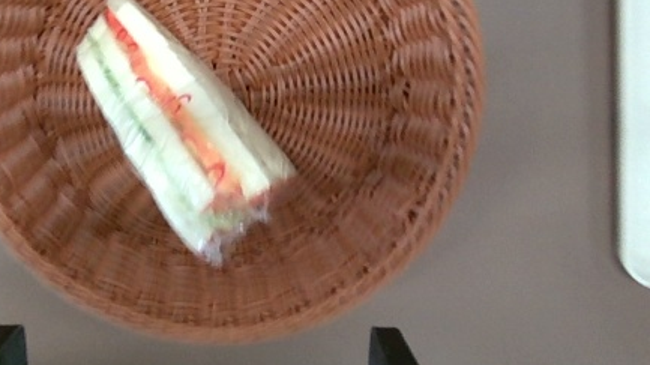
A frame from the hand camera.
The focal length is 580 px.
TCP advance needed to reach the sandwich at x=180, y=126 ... 12.1 cm
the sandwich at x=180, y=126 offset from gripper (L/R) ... left 1.8 cm
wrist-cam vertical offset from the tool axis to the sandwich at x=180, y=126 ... up 4.3 cm
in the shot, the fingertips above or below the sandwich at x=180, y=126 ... below
